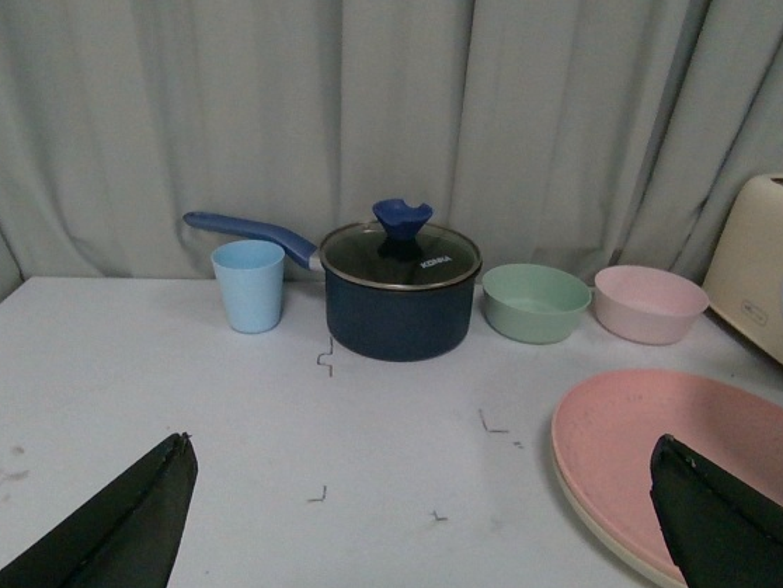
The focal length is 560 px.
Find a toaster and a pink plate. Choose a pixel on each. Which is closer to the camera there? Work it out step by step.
Toaster: at (764, 236), depth ≈ 58.0 cm
Pink plate: at (611, 418), depth ≈ 47.6 cm
Compare the depths: 47.6 < 58.0
Answer: pink plate
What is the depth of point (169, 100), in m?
0.574
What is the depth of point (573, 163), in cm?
62.0
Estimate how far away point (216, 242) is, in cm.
67.1
